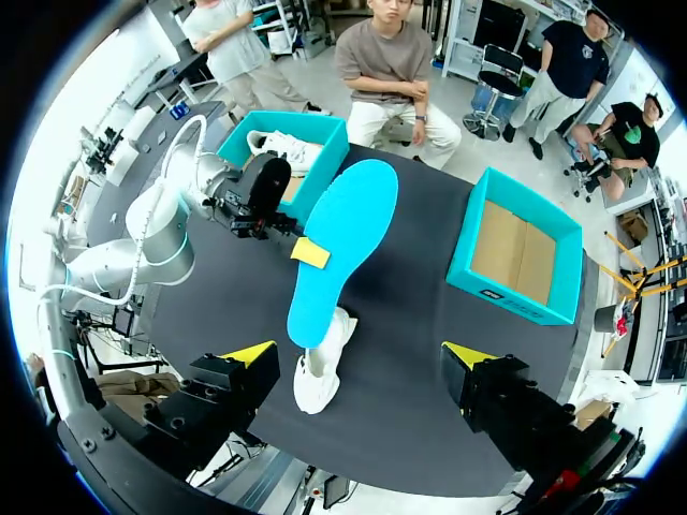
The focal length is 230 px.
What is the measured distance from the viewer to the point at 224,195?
0.248m

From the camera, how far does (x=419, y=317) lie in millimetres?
542

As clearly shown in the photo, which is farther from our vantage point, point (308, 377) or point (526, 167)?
point (526, 167)

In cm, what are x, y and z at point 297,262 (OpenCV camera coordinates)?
(-16.9, -0.5, 59.4)

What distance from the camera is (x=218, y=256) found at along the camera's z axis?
2.026ft

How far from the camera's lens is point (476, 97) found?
5.013 ft

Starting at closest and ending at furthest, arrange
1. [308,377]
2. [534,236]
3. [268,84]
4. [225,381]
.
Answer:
[225,381], [308,377], [534,236], [268,84]

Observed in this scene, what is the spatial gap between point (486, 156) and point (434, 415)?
1943 millimetres

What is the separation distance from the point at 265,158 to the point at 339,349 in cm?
39.1

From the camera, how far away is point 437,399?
1.606 ft

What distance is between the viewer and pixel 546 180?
147.6 cm

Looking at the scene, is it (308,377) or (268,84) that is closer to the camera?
(308,377)

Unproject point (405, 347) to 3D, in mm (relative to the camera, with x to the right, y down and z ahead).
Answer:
(111, 207, 528)

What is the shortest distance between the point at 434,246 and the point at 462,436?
56.0 cm

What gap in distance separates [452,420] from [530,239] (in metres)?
0.582

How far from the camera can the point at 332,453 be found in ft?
1.529

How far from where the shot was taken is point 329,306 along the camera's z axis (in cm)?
27.1
